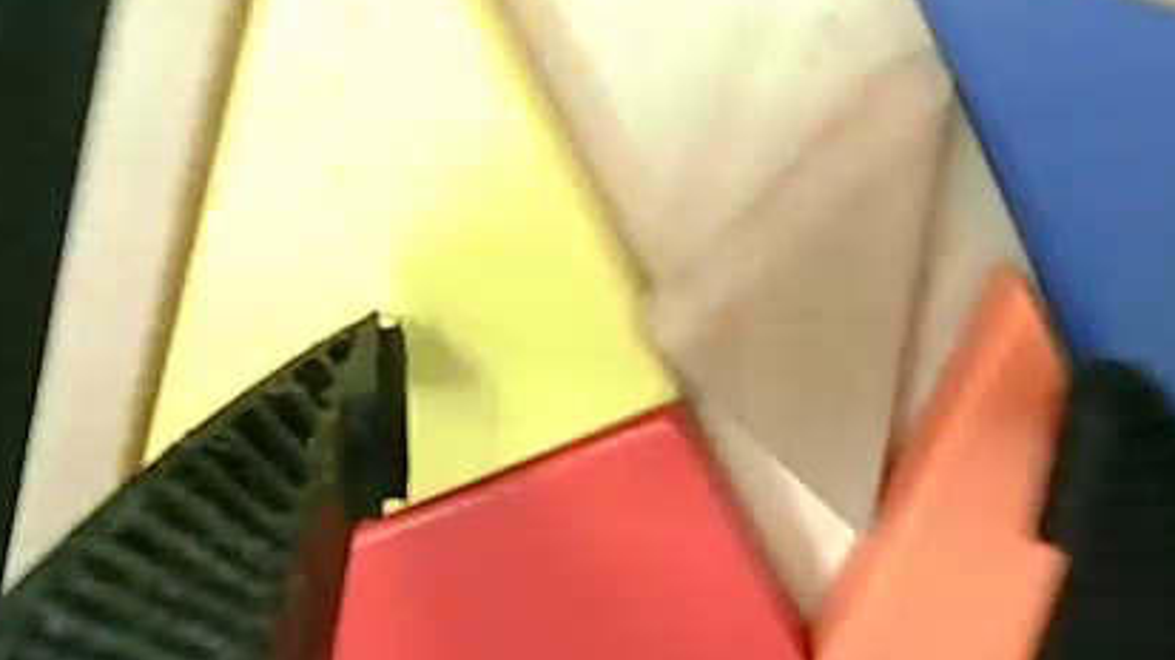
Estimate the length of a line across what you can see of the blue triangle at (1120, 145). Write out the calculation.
True size ≈ 3.3 cm
Endpoints: (1060, 326), (1168, 6)
Size in the image = √((1168 - 1060)² + (326 - 6)²) = 338 px
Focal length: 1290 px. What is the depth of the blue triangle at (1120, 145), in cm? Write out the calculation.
Depth = focal length · true size / size in the image = 1290 · 3.3 / 338 = 12.6 cm
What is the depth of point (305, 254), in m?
0.139
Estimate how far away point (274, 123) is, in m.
0.135
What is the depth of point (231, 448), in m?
0.109
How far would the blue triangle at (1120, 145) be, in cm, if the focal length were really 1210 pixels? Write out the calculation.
Depth = focal length · true size / size in the image = 1210 · 3.3 / 338 = 11.8 cm
